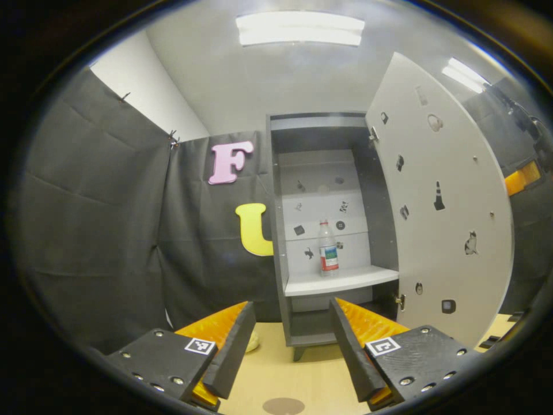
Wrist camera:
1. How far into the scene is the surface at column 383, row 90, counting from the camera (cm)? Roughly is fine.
38 cm.
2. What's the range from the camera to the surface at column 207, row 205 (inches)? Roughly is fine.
Roughly 41 in.
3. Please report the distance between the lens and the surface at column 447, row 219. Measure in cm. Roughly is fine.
25 cm from the camera.
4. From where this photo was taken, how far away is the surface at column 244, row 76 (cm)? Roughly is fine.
Looks like 161 cm.
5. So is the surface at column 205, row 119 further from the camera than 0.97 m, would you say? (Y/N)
Y.
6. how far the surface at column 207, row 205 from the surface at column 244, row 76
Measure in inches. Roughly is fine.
They're about 72 in apart.
